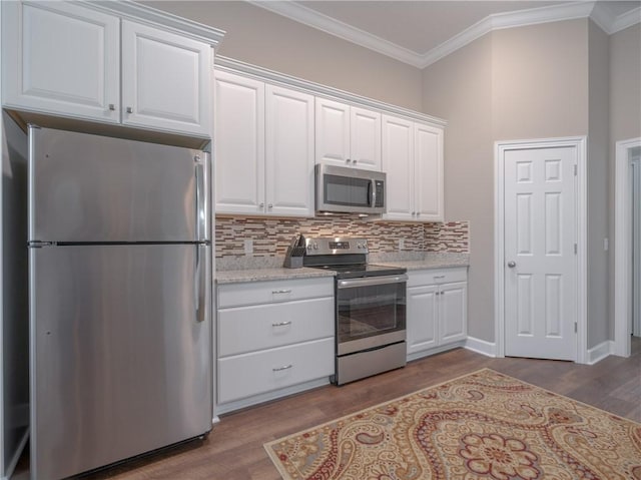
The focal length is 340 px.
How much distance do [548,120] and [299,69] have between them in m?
2.36

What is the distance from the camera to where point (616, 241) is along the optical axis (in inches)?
127

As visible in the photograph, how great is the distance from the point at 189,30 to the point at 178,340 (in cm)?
176

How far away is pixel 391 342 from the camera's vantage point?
2.88m

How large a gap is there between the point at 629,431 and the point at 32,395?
10.3 ft

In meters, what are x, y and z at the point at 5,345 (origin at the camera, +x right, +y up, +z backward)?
(-1.48, -0.49, -1.58)

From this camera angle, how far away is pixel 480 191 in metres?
3.39

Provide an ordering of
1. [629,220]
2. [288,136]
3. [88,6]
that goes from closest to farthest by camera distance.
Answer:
[88,6] → [288,136] → [629,220]

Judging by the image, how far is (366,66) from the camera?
3.63 metres

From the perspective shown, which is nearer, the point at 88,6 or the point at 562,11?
the point at 88,6

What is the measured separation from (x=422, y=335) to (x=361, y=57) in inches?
114

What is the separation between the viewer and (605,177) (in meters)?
3.24

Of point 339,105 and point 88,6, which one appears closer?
point 88,6

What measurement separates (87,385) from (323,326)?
1.46 metres

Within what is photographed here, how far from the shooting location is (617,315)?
3.27 metres

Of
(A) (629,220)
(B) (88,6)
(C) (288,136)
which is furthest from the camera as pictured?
(A) (629,220)

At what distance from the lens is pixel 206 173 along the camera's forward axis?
189 centimetres

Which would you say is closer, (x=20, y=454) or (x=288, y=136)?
(x=20, y=454)

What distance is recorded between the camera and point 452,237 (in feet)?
12.1

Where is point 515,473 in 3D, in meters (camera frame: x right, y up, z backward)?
(0.95, -1.14, -1.64)

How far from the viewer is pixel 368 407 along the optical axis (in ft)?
7.52

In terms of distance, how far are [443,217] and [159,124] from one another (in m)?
2.95

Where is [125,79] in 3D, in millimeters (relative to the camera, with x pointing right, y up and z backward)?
(-1035, 851, -1791)
